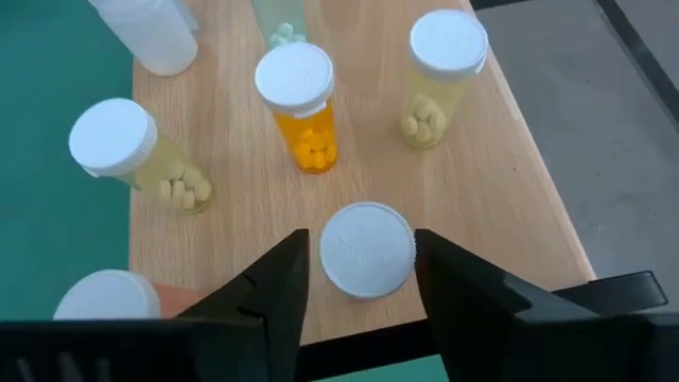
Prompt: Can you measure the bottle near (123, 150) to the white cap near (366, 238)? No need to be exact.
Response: about 81 millimetres

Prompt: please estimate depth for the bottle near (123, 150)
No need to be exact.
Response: about 110 millimetres

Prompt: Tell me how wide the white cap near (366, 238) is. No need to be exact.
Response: about 26 millimetres

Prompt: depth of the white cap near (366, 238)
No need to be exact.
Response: about 98 millimetres

